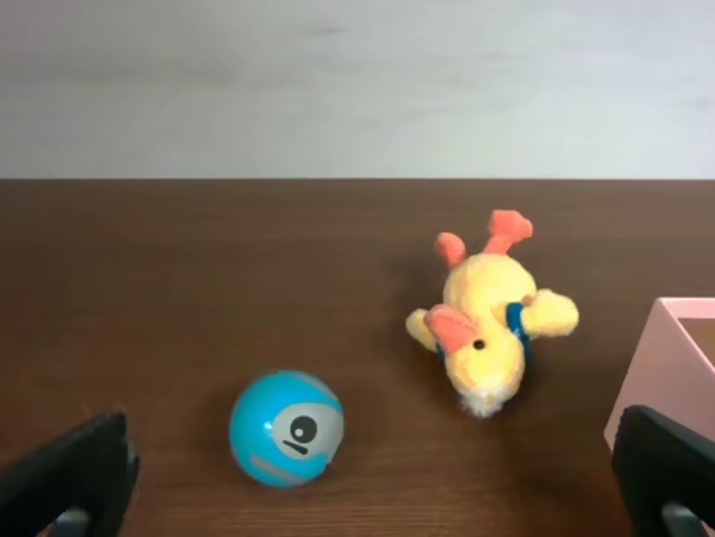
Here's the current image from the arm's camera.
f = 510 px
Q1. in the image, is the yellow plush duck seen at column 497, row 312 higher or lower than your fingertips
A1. The yellow plush duck seen at column 497, row 312 is higher in the image.

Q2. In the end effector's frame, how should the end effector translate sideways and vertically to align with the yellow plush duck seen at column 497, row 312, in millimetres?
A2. Aligning the claw with the yellow plush duck seen at column 497, row 312 in the gripper's own frame takes 76 mm right and 104 mm down.

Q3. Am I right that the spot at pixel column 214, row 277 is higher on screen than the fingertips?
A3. Yes.

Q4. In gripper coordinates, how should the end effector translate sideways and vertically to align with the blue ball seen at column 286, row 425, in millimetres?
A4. To center the blue ball seen at column 286, row 425 on the tool axis, the gripper moves 44 mm left and 105 mm down.

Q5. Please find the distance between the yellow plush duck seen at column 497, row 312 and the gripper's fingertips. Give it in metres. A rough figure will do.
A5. About 0.24 m from the yellow plush duck seen at column 497, row 312.

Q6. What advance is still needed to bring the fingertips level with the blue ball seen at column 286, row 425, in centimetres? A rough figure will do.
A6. Something like 11 cm.

